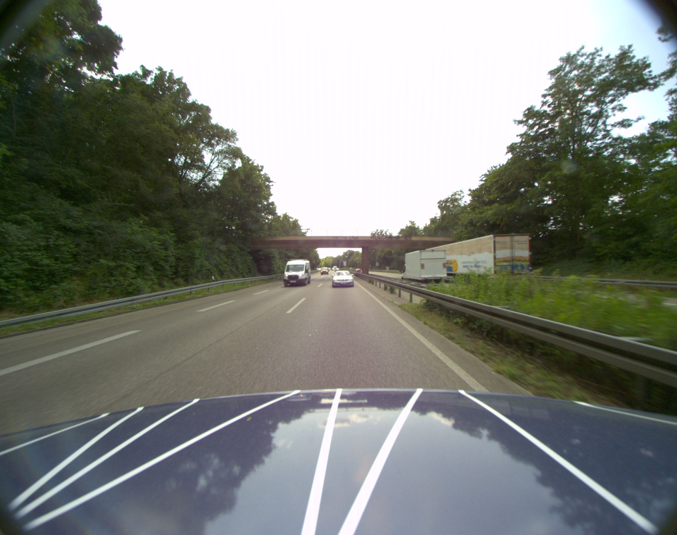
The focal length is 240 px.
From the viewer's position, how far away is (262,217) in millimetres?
30388

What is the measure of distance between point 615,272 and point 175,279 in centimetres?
3242

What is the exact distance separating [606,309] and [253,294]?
16166 millimetres

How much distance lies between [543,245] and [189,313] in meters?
20.0

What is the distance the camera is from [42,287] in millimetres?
9258

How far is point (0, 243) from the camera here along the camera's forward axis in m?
8.32

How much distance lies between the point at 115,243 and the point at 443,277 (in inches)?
805

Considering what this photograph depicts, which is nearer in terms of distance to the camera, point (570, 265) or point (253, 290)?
point (253, 290)

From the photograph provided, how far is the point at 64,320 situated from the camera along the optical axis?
7620 millimetres

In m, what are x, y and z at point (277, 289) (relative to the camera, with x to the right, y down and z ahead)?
(-5.17, 1.59, 19.76)

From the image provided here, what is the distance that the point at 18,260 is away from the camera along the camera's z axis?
8691 mm

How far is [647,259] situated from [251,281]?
33.8 metres

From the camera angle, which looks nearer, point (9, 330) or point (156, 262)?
point (9, 330)

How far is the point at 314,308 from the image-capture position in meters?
9.98

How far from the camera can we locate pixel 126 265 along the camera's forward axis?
12.8m

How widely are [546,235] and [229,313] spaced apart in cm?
1869

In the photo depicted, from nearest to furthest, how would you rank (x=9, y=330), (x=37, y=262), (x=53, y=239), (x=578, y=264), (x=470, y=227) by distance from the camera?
(x=9, y=330), (x=37, y=262), (x=53, y=239), (x=578, y=264), (x=470, y=227)

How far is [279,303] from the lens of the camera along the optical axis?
11.5 metres

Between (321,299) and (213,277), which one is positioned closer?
(321,299)

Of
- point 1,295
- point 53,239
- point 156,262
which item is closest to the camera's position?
point 1,295

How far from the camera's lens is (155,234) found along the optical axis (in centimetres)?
1677

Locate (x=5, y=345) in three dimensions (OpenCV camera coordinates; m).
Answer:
(-8.21, 1.86, 5.84)

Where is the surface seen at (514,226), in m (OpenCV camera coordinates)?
(19.54, -4.91, 26.66)
